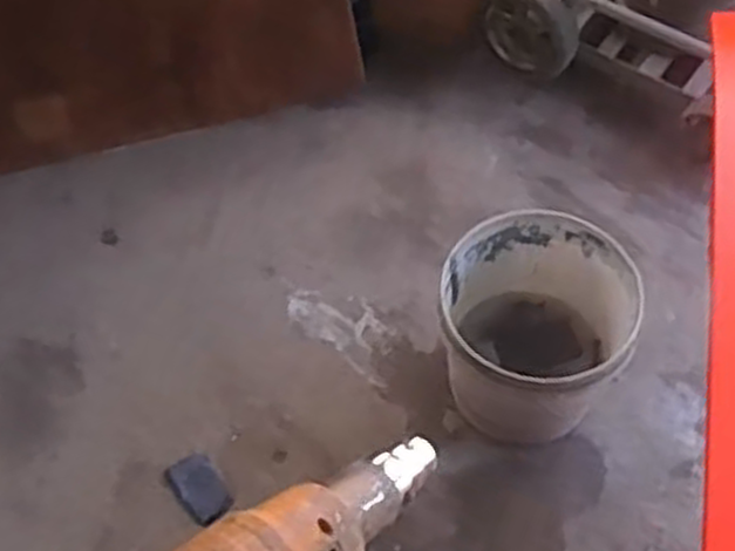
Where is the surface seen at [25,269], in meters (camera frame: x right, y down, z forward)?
(-0.630, -0.012, 1.730)

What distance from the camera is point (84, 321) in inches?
65.81

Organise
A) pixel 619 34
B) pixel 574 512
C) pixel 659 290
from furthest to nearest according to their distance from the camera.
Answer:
pixel 619 34, pixel 659 290, pixel 574 512

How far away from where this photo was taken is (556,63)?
192.9 cm

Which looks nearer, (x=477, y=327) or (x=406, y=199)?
(x=477, y=327)

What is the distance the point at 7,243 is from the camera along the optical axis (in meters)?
1.756

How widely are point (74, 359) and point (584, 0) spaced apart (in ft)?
3.966

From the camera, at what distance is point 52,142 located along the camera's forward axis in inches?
71.86

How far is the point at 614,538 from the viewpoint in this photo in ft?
4.816

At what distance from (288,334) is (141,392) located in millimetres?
274

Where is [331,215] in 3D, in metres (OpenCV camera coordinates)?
(-0.070, -0.117, 1.802)

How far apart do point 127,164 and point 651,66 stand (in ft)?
3.557

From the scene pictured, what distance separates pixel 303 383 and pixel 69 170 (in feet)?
2.120

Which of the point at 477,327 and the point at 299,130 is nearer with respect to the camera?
the point at 477,327

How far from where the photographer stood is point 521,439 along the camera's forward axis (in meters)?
1.581

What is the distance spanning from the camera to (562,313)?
1.593 meters

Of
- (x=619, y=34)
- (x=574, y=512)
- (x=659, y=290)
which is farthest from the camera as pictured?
(x=619, y=34)

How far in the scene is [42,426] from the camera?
158.6 centimetres

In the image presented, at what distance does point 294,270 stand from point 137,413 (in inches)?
15.13

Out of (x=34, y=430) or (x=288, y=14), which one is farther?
(x=288, y=14)

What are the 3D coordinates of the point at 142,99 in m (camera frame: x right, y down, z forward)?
(-0.451, -0.354, 1.879)

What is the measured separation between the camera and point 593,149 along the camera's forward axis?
185.5cm

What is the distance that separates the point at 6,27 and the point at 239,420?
2.855 ft
